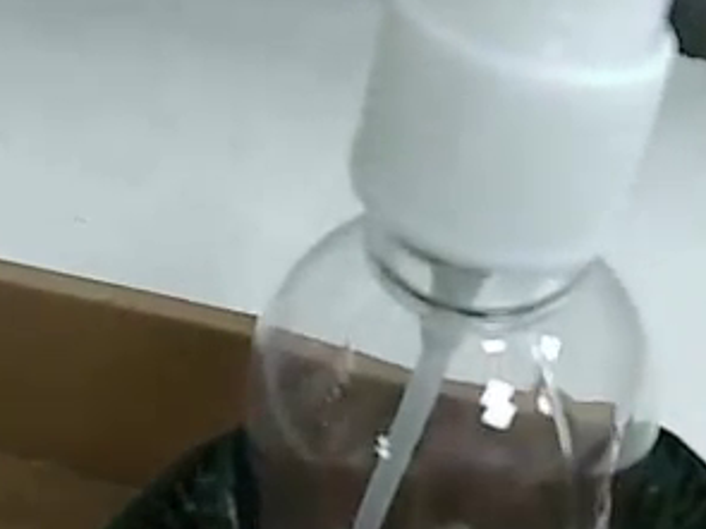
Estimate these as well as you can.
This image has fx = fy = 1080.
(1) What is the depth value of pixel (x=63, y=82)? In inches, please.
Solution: Roughly 12.6 inches.
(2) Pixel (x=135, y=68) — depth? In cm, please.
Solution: 32.8 centimeters or so.
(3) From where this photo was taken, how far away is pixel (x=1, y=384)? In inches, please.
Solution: It's 8.0 inches away.
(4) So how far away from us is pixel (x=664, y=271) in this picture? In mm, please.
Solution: About 269 millimeters from the camera.
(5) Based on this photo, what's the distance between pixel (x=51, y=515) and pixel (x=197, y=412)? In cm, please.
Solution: It's about 4.1 centimeters.
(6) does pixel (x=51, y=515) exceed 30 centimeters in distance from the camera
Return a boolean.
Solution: False
